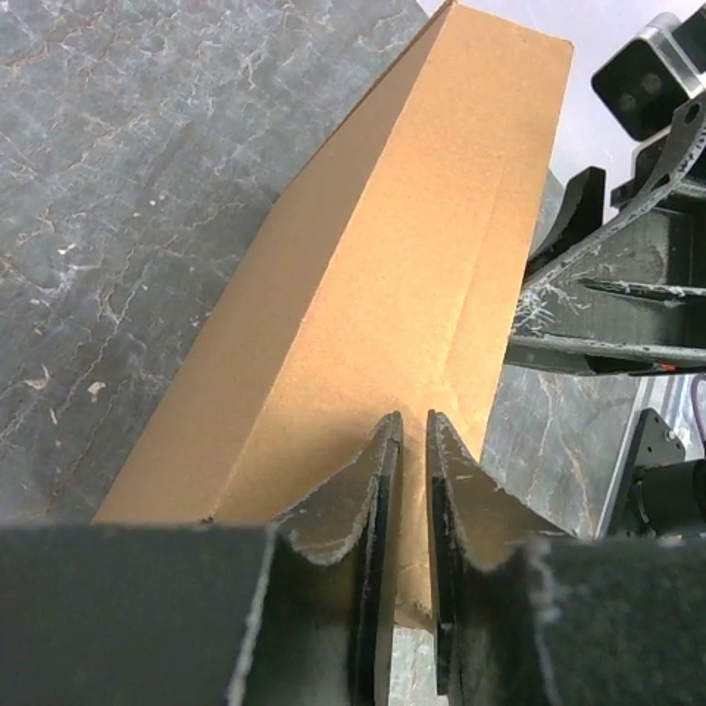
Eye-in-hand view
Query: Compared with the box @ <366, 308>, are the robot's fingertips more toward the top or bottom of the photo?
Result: bottom
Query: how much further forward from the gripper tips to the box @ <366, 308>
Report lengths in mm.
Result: 44
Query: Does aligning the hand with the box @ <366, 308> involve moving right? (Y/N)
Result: N
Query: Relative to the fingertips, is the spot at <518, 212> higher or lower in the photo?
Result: higher
